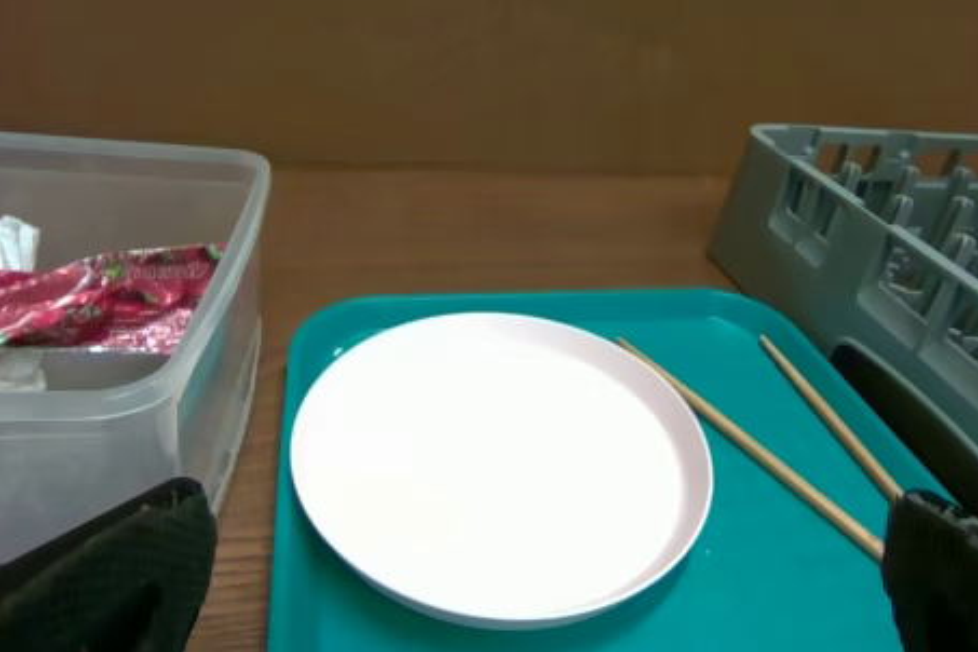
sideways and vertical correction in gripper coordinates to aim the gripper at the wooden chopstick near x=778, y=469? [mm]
113 mm right, 169 mm down

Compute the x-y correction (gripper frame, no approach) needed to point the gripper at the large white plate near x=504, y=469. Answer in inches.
0.9 in left, 6.0 in down

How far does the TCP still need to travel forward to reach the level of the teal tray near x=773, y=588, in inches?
5.2 in

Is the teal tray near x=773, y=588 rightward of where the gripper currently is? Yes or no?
yes

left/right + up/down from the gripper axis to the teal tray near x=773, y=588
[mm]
93 mm right, 175 mm down

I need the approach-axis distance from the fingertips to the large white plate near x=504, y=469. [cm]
17.8 cm

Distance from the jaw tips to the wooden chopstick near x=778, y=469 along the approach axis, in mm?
198 mm

